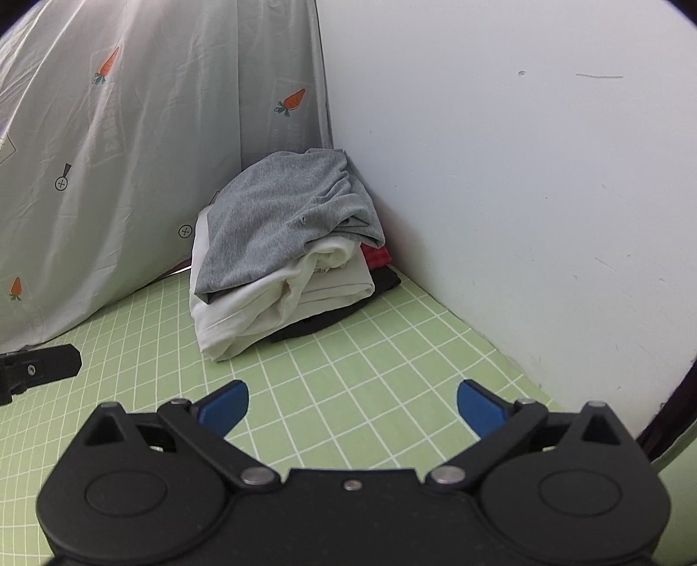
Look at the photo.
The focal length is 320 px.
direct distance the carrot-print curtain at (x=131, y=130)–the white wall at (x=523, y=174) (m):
0.556
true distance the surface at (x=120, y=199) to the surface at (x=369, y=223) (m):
0.433
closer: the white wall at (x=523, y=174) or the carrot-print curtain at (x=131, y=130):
white wall
